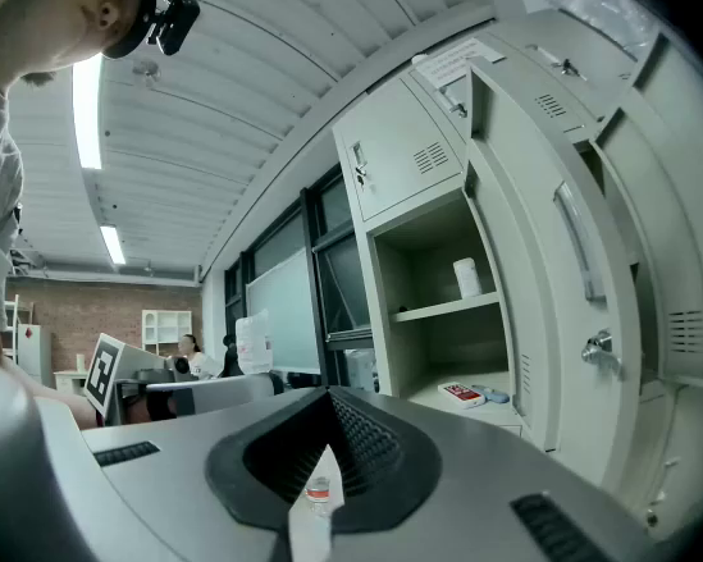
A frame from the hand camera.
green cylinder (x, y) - Not visible.
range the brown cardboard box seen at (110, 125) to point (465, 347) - No brown cardboard box in this image.
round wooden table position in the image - No round wooden table visible.
